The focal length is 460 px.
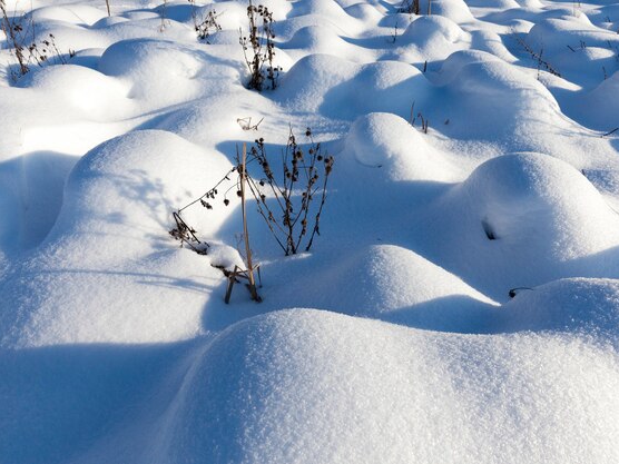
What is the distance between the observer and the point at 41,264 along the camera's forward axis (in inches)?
72.8

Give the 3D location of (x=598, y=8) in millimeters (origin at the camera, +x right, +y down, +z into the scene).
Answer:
(3929, -3044, 6219)

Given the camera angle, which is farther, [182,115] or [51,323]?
[182,115]

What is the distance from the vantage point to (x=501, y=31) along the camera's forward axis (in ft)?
17.3

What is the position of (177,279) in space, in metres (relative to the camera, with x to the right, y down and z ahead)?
(-0.53, 0.19, 1.86)

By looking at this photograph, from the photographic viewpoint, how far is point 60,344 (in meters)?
1.59

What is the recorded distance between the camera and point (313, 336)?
1.11m

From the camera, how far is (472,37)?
485 cm

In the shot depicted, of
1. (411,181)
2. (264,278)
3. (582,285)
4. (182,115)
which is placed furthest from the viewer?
(182,115)

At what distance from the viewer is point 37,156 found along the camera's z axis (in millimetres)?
2450

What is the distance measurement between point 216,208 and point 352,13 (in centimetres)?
421

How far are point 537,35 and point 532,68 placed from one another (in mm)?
807

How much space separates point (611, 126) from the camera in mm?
3226

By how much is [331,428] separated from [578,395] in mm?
606

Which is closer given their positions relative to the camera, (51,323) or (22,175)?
(51,323)

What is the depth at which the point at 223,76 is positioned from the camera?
11.6 feet

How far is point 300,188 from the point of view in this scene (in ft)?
8.58

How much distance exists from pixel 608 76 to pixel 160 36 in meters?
4.08

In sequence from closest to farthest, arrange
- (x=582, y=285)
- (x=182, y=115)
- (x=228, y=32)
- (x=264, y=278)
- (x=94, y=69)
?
(x=582, y=285)
(x=264, y=278)
(x=182, y=115)
(x=94, y=69)
(x=228, y=32)

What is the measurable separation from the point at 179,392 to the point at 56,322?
27.0 inches

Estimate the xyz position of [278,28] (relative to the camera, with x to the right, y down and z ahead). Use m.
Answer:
(-0.32, -2.14, 4.83)

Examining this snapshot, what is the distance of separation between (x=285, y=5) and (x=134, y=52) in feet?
8.97

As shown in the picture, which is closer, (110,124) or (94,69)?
(110,124)
